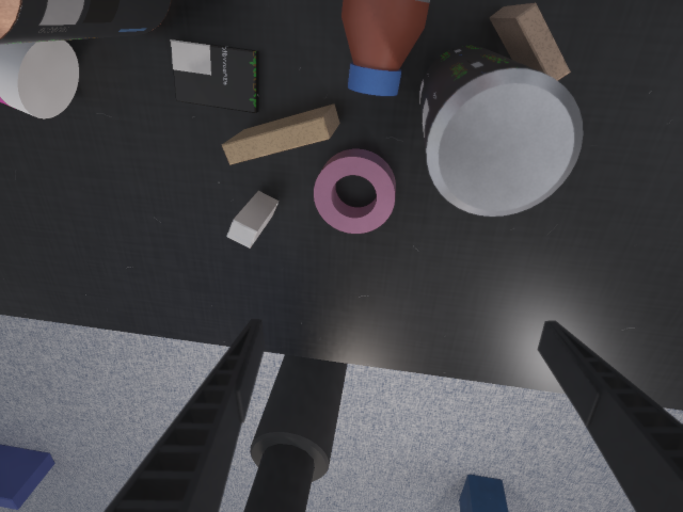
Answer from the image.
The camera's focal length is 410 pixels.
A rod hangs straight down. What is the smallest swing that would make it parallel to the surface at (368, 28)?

~62 degrees

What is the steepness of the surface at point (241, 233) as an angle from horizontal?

~1 degree

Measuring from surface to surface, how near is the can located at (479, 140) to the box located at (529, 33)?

~0.006 m

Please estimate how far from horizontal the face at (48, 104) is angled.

~90 degrees

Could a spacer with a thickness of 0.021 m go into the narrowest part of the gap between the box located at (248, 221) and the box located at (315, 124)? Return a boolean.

true

